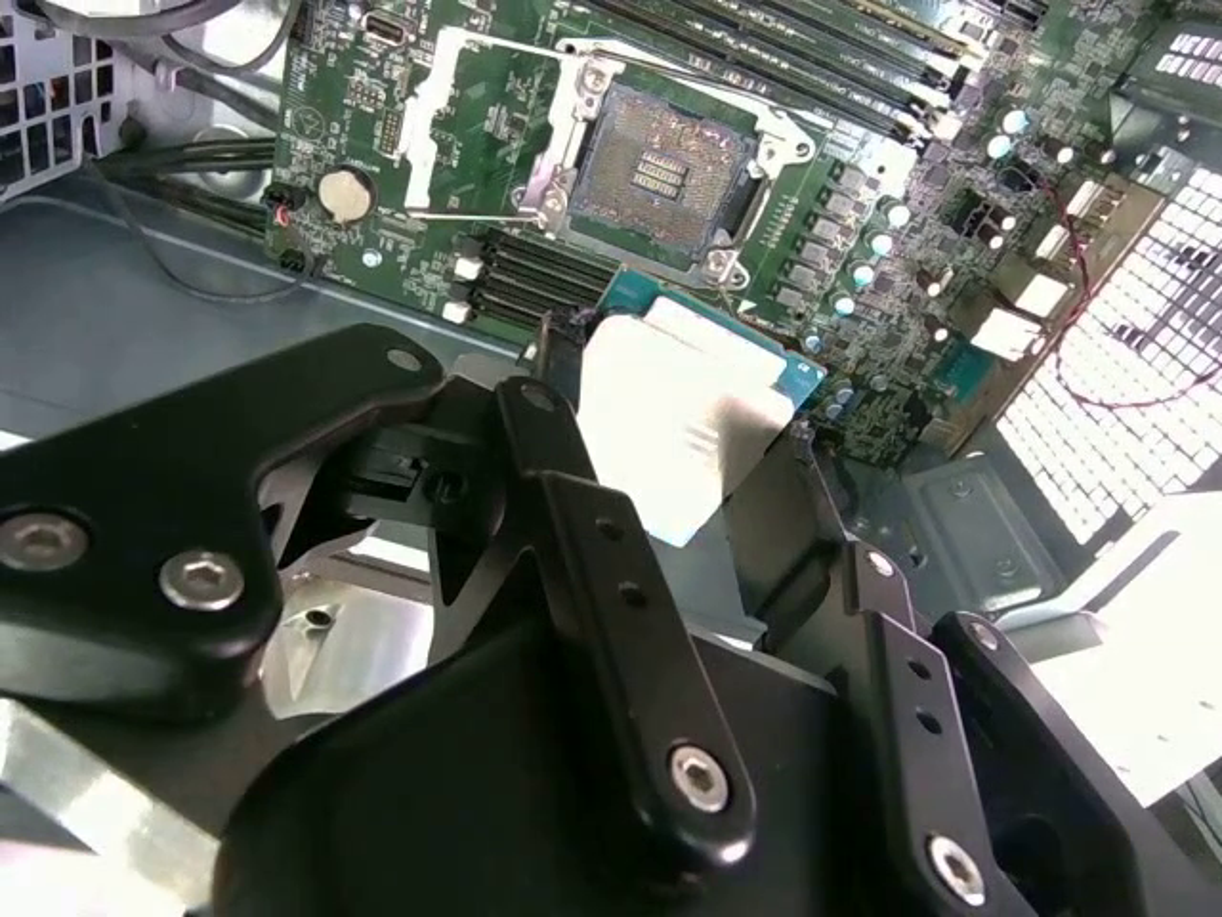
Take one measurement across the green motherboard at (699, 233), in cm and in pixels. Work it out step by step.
True span ≈ 30.8 cm
Edge pixels: (270, 233), (1030, 233)
Span in the image = 1030 − 270 = 760 px
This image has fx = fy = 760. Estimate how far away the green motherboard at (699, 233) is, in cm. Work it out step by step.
Distance = focal length × true span ÷ span in the image = 760 × 30.8 ÷ 760 = 30.8 cm
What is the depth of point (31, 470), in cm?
6.8
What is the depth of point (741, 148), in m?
0.284
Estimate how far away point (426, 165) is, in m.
0.246
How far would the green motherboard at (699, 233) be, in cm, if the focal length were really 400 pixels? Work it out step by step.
Distance = focal length × true span ÷ span in the image = 400 × 30.8 ÷ 760 = 16.2 cm
